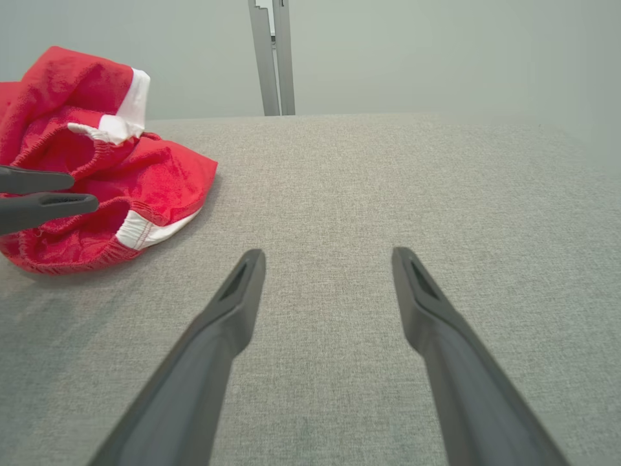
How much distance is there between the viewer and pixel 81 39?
0.659m

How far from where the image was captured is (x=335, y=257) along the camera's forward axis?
246 millimetres

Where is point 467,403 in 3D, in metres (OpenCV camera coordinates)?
(0.031, 0.033, 0.061)

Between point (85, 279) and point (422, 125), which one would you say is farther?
point (422, 125)

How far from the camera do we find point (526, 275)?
232 millimetres

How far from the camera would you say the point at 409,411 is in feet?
0.577

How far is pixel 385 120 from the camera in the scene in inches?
17.76

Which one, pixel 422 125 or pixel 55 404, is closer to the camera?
pixel 55 404

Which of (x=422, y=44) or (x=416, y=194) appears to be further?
(x=422, y=44)

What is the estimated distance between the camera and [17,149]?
0.815ft

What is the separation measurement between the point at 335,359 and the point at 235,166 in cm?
22.7

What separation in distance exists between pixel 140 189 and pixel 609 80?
0.996 meters

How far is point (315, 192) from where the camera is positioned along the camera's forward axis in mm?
303

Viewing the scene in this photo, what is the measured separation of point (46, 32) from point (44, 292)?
2.360 feet

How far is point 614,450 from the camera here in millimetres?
160

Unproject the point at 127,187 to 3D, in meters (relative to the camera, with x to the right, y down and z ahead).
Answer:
(-0.157, -0.039, 0.277)

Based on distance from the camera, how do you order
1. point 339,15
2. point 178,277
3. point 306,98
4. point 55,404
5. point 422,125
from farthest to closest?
1. point 306,98
2. point 339,15
3. point 422,125
4. point 178,277
5. point 55,404

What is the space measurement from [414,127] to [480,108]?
1.504 ft

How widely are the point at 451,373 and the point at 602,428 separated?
18.3 centimetres

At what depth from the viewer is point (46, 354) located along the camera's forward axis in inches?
7.88

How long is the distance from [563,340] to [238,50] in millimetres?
737

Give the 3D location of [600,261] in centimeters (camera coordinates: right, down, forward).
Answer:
(22.7, 2.2, 24.0)

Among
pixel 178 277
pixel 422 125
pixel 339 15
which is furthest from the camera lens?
pixel 339 15
